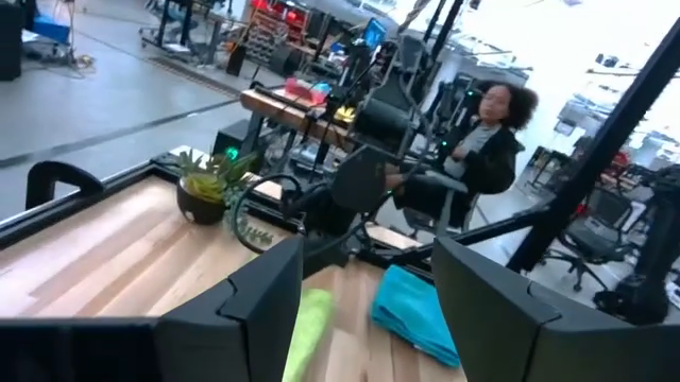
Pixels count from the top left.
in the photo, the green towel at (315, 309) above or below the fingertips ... below
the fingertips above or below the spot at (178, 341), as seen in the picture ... above
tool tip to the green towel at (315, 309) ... 42.4 cm
